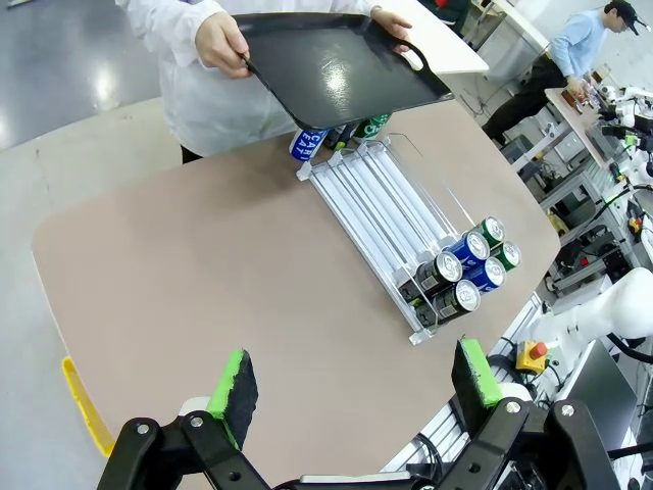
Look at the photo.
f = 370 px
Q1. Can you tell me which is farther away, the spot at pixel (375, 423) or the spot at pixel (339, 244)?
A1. spot at pixel (339, 244)

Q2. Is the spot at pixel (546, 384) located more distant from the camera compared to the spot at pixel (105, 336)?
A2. Yes.

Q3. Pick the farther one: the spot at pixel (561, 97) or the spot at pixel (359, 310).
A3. spot at pixel (561, 97)

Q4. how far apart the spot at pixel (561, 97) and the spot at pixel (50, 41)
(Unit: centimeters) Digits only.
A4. 318.3

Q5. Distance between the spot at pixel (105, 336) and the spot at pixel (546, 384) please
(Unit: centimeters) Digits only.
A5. 107.9

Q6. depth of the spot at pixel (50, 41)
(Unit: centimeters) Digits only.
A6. 154.8

